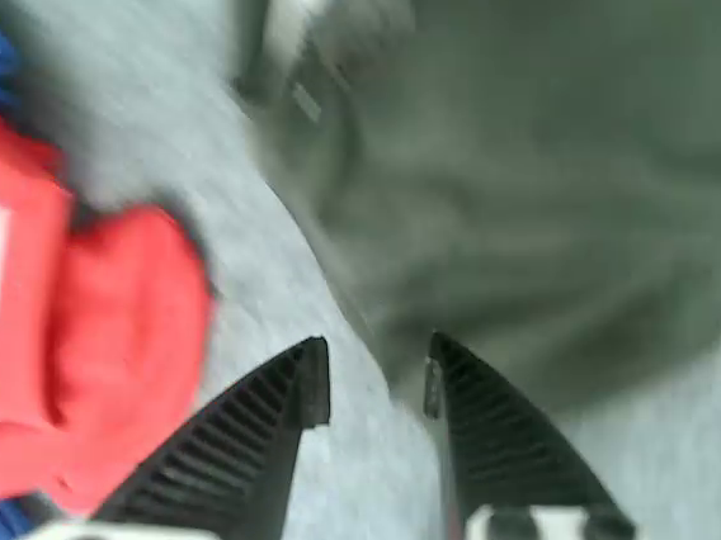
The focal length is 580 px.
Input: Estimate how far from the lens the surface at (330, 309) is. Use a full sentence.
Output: From where the picture was taken, the surface at (330, 309) is about 20.5 cm away.
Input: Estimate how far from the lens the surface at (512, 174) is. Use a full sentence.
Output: From where the picture was taken, the surface at (512, 174) is about 17.6 cm away.
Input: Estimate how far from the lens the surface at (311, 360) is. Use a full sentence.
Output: From where the picture was taken, the surface at (311, 360) is about 12.2 cm away.
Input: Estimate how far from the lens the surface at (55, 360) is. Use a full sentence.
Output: From where the picture was taken, the surface at (55, 360) is about 19.5 cm away.
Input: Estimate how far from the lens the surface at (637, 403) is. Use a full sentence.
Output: From where the picture was taken, the surface at (637, 403) is about 24.2 cm away.
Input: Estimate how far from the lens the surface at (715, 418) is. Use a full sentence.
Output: From where the picture was taken, the surface at (715, 418) is about 25.2 cm away.
